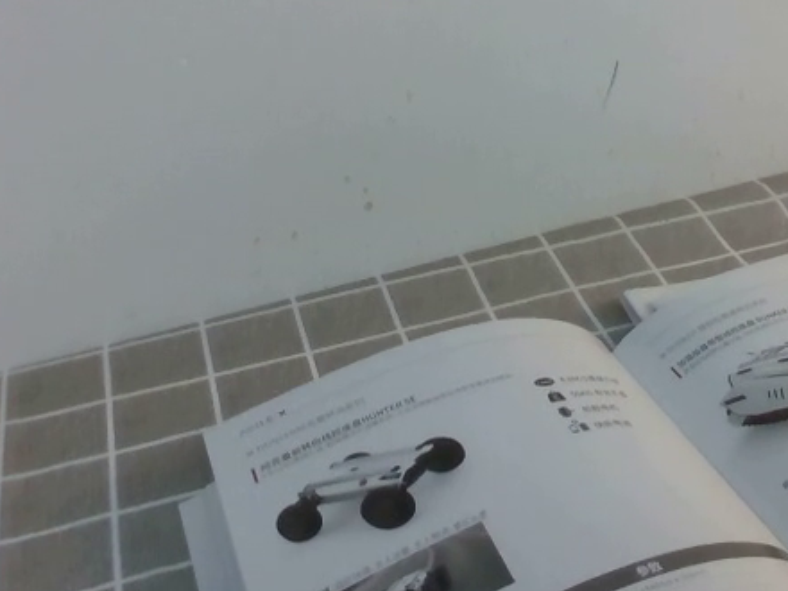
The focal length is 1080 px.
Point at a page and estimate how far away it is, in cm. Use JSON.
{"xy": [565, 539], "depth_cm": 39.0}
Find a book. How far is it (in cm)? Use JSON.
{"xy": [504, 498], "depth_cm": 41.0}
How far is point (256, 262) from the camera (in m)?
0.60
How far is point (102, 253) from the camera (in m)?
0.56
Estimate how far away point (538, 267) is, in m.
0.64
